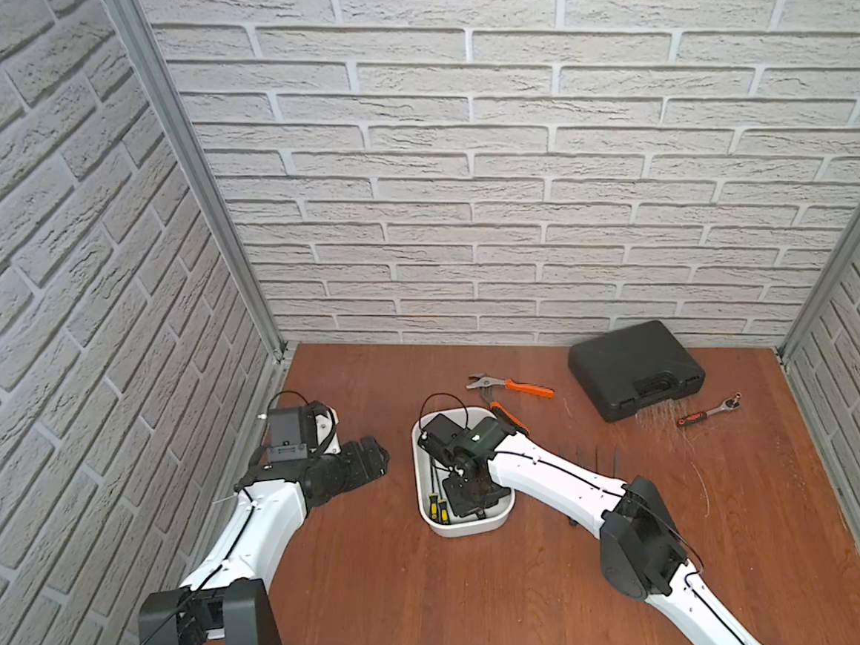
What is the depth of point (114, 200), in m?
0.75
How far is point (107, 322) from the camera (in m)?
0.74
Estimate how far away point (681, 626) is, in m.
0.66
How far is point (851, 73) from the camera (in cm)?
82.3
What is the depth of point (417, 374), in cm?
118.9
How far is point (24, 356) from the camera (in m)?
0.60
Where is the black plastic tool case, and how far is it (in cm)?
(653, 365), 114.8 cm
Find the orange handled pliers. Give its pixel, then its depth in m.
(485, 380), 1.161 m
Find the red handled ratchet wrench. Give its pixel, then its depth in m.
(731, 403), 1.115 m
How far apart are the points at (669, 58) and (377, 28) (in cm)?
43.3
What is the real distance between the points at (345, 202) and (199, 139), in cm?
24.9
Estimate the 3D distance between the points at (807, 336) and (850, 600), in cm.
57.7
